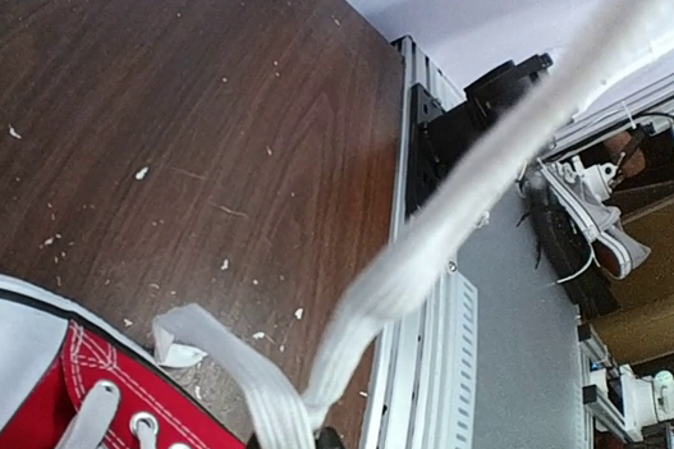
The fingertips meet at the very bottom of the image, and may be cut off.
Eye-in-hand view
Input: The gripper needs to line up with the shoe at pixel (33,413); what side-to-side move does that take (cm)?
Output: The left-right offset of the shoe at pixel (33,413) with respect to the end effector is 7.9 centimeters left.
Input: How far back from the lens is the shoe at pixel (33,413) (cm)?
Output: The shoe at pixel (33,413) appears at a camera distance of 10.5 centimeters.
